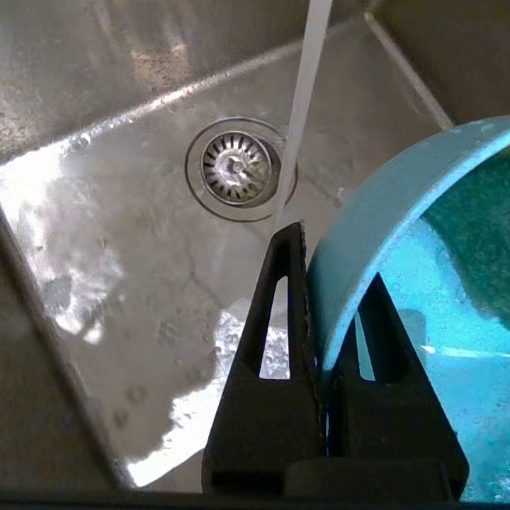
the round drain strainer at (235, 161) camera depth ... 47.1cm
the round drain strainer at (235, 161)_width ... 7.1cm
